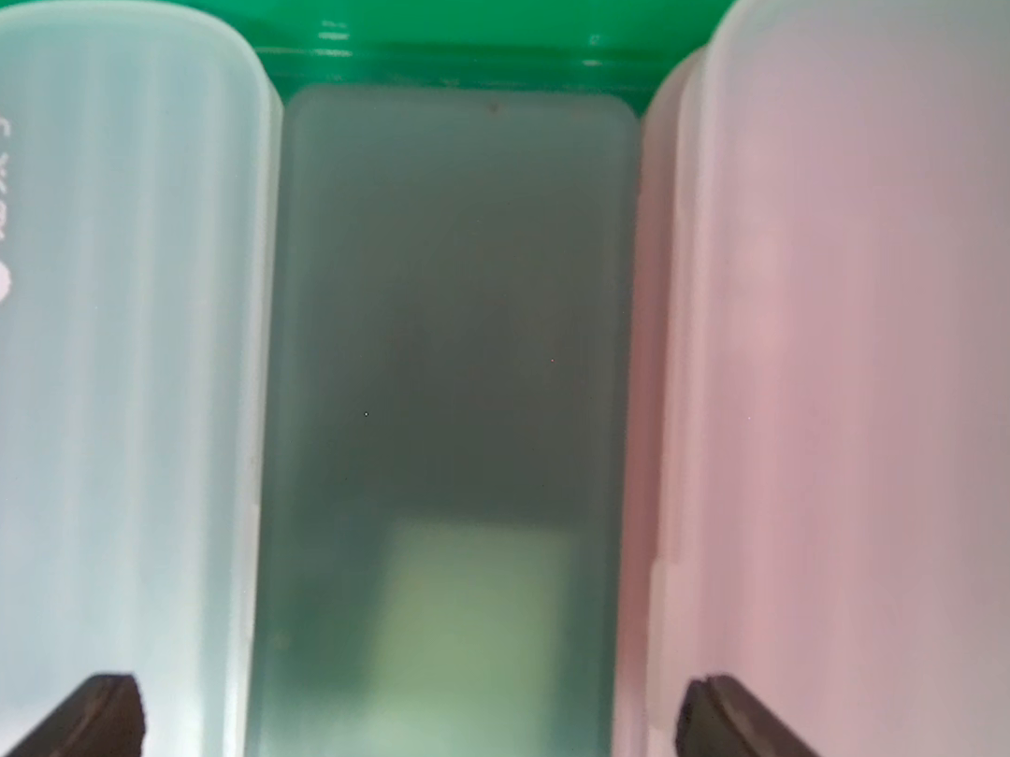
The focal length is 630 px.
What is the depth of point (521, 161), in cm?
12.0
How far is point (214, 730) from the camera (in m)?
0.120
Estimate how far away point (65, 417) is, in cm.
12.6
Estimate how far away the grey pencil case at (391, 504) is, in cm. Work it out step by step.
Actual size ≈ 6.8 cm
Edges: (263, 499), (621, 515)
Apparent size = √((621 - 263)² + (515 - 499)²) = 358 px
Distance from the camera = focal length · actual size / apparent size = 630 · 6.8 / 358 = 12.0 cm
